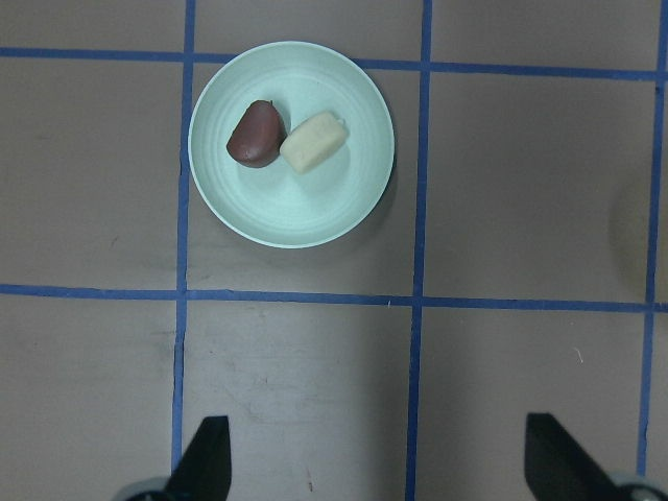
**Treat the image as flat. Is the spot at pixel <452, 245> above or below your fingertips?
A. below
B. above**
B

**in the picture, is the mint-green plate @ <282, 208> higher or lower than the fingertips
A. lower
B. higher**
B

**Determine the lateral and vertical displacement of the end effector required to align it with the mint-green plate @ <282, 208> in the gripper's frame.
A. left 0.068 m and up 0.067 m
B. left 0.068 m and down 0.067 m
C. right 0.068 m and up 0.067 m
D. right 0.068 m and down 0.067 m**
A

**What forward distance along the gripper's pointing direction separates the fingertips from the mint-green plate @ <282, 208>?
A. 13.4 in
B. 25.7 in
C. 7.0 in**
A

